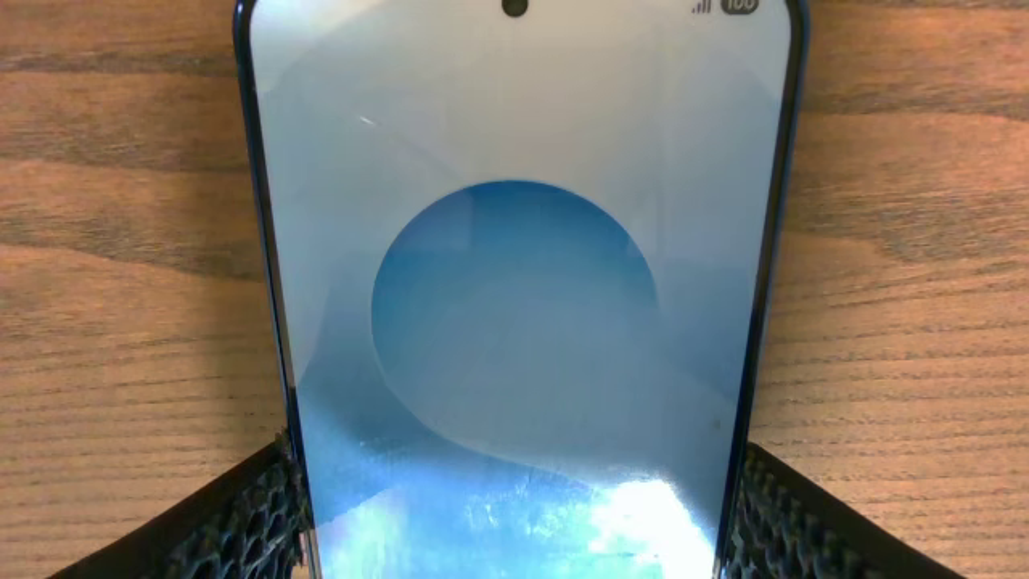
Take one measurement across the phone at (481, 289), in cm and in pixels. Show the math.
Real span ~ 7.5 cm
Edges: (270, 289), (767, 289)
Span in pixels = 767 - 270 = 497 px
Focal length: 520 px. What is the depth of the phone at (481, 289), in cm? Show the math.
Distance = focal length * real span / span in pixels = 520 * 7.5 / 497 = 7.8 cm
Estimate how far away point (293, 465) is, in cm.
9.0
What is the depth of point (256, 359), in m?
0.09
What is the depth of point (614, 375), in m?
0.08
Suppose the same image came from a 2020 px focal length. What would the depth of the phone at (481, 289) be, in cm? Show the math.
Distance = focal length * real span / span in pixels = 2020 * 7.5 / 497 = 30.5 cm
